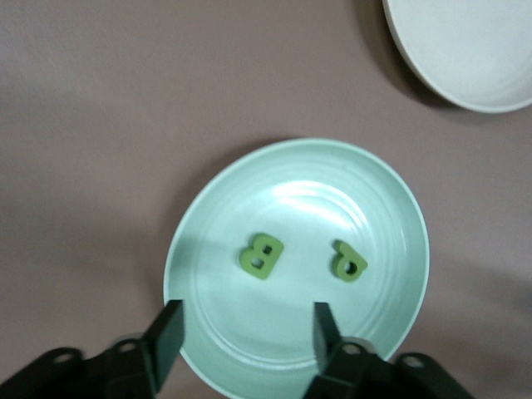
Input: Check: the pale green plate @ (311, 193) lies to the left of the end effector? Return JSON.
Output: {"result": false}
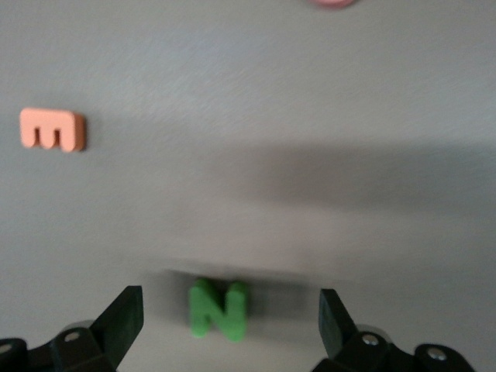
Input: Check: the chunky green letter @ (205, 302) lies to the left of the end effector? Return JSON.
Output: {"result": true}
